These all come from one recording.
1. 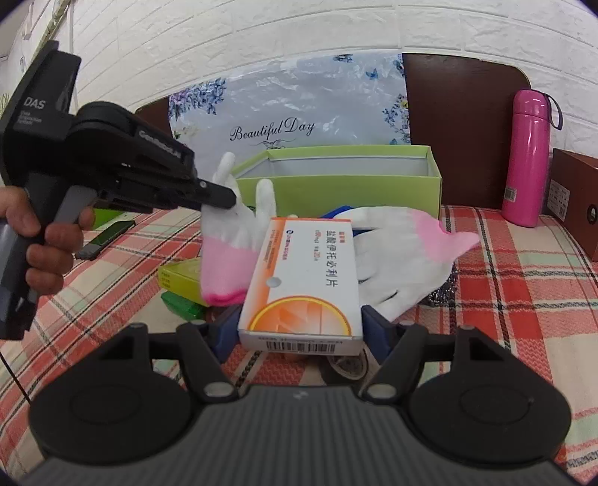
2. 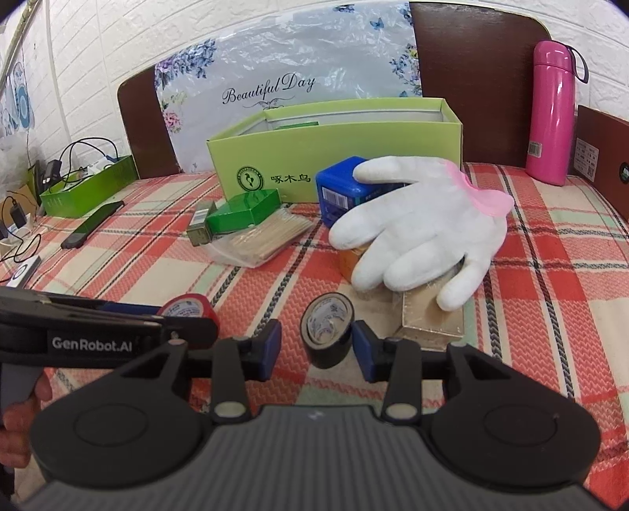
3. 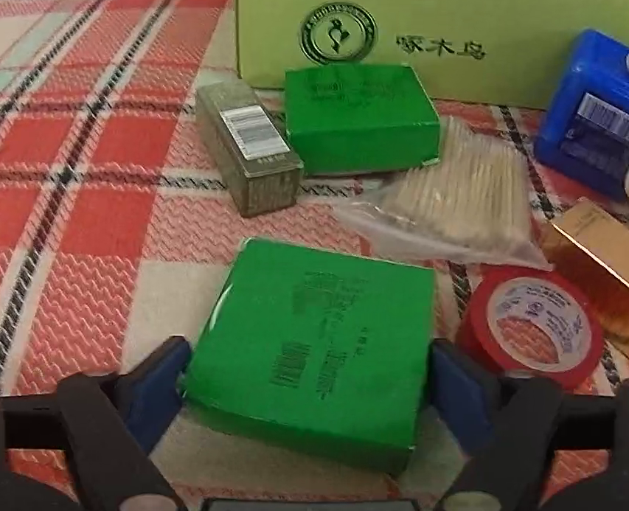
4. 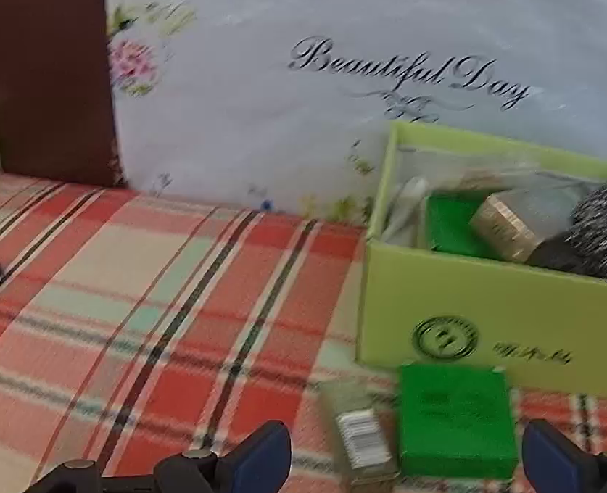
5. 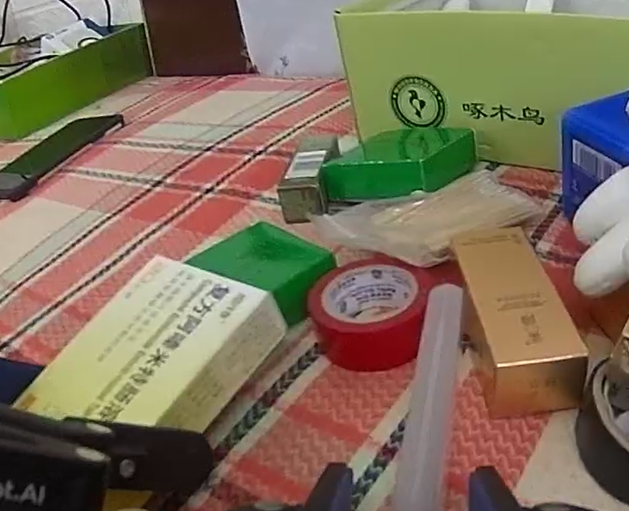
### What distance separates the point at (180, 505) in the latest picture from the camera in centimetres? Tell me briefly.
Roughly 18.9 centimetres.

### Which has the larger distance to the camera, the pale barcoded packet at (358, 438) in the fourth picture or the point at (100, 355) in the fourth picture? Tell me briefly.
The point at (100, 355) in the fourth picture, by depth.

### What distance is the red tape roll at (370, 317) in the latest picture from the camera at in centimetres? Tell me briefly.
Depth: 22.6 centimetres.

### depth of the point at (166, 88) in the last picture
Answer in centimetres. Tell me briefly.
Approximately 65.9 centimetres.

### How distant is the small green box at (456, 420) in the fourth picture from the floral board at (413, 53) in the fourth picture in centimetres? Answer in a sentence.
It comes to 25.2 centimetres.

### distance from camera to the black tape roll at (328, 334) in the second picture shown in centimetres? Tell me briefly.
13.0 centimetres from the camera.

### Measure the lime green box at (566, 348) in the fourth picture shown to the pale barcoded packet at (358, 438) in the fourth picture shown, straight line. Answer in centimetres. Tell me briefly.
Around 12.5 centimetres.

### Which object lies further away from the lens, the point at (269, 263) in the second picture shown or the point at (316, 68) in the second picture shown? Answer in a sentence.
My answer is the point at (316, 68) in the second picture shown.

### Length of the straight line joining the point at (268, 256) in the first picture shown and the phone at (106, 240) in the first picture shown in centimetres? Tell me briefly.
roughly 46.0 centimetres

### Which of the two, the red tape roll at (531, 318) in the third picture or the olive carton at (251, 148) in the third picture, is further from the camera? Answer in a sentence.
That's the olive carton.

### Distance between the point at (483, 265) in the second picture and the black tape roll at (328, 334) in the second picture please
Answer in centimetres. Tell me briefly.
Around 10.0 centimetres.

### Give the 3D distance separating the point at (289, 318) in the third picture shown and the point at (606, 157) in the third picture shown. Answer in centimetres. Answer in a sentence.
My estimate is 17.0 centimetres.

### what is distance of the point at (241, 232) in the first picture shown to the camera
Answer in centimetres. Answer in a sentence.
I'd say 22.0 centimetres.

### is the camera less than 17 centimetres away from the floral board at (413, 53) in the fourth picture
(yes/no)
No

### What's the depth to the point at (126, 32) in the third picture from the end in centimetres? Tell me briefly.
Depth: 29.4 centimetres.

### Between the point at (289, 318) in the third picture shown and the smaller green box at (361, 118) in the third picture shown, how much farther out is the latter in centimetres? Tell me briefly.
Roughly 6.1 centimetres farther from the camera.

